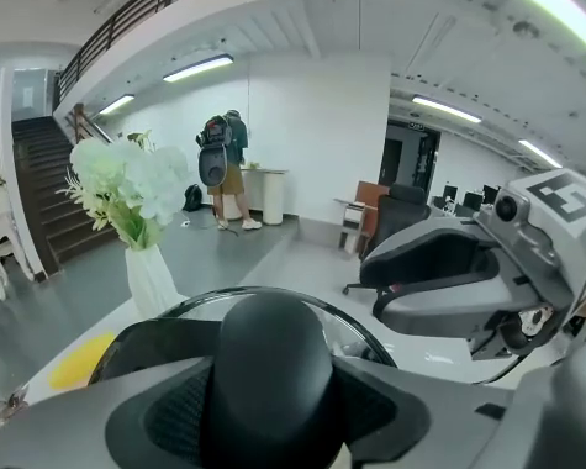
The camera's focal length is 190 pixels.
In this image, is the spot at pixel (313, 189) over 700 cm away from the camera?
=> no
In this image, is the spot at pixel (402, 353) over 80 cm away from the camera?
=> yes
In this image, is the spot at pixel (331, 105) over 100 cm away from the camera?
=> yes
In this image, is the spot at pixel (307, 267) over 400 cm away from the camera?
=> no
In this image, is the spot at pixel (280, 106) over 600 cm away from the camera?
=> no
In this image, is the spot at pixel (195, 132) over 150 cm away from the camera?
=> yes
